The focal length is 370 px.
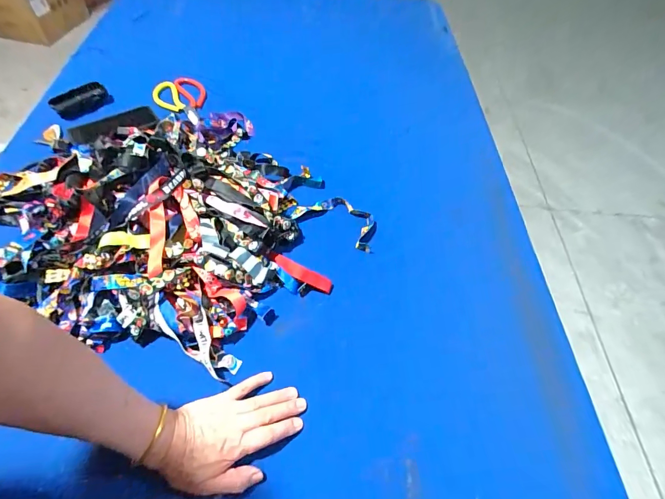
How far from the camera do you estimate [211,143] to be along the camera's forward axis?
0.747 meters

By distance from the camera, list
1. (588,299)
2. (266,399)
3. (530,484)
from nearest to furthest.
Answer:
(266,399), (530,484), (588,299)

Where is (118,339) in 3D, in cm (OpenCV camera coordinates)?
(-29.6, 12.4, 51.4)

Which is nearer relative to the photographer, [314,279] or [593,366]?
[314,279]

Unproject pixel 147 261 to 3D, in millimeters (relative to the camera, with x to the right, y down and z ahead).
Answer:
(-277, 19, 556)

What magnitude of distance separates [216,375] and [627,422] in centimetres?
155.1

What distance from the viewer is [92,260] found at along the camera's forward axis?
531mm

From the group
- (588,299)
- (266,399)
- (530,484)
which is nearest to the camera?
(266,399)

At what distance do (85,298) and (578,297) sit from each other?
6.246 ft

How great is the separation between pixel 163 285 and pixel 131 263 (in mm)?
84

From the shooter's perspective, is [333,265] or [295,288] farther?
[333,265]

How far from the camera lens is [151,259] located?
555mm

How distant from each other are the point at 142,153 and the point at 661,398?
6.612 feet

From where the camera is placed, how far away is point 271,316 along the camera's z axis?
558 mm

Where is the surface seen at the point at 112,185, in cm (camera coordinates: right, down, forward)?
(-34.5, -10.0, 58.3)

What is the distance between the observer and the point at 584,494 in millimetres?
531

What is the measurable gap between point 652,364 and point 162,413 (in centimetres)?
191.7

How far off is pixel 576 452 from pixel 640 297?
1481 mm

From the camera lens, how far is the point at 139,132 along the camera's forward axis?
706 mm

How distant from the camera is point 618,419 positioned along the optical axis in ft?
4.329

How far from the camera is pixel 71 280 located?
52.9cm

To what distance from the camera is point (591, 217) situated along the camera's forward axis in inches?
74.42

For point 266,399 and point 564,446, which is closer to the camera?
point 266,399
